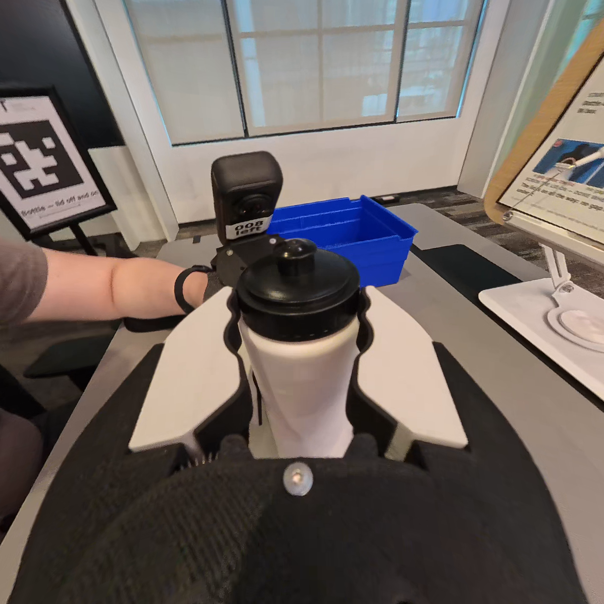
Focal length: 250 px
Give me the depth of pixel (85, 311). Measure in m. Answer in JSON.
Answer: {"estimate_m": 0.37}
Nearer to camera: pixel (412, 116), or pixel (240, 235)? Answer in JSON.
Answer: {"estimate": "pixel (240, 235)"}
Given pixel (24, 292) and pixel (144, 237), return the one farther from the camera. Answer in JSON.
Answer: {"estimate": "pixel (144, 237)"}
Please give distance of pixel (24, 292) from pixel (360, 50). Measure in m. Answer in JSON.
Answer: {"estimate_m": 3.12}
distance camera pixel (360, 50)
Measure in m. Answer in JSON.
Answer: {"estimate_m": 2.29}
